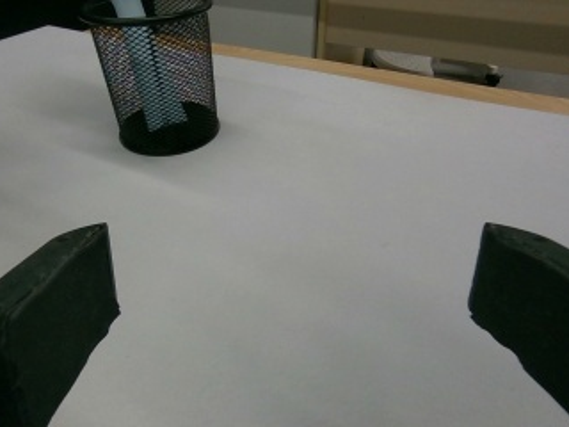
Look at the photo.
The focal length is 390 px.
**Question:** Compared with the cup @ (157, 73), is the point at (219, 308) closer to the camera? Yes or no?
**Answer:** yes

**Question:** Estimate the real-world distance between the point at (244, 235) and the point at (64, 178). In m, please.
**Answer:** As the crow flies, the point at (244, 235) to the point at (64, 178) is 0.144 metres.

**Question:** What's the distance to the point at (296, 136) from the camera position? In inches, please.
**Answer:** The range from the camera to the point at (296, 136) is 12.3 inches.

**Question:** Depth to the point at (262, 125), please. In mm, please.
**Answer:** Looking through the camera, the point at (262, 125) is about 327 millimetres away.

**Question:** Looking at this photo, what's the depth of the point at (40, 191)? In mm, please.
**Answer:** Relative to the camera, the point at (40, 191) sits at a depth of 253 millimetres.

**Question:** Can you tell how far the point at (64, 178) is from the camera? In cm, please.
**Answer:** The range from the camera to the point at (64, 178) is 26.5 centimetres.

